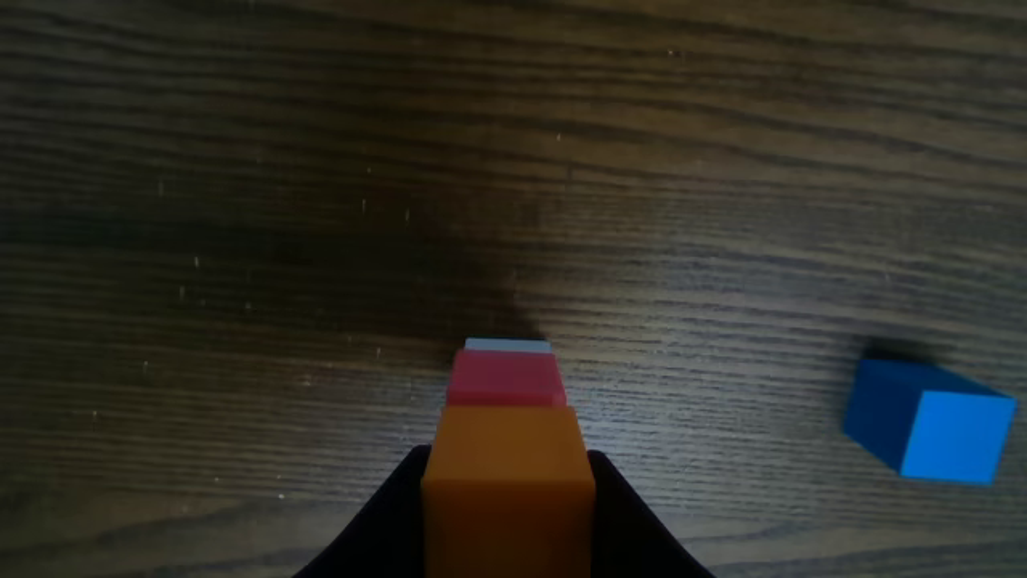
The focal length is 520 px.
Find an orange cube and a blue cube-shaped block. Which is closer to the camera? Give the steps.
Orange cube: at (507, 484), depth ~ 7.8 cm
Blue cube-shaped block: at (928, 419), depth ~ 14.0 cm
Depths: 7.8 < 14.0
Closer to the camera: orange cube
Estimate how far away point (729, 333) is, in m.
0.162
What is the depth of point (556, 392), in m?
0.110
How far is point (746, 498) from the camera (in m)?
0.173
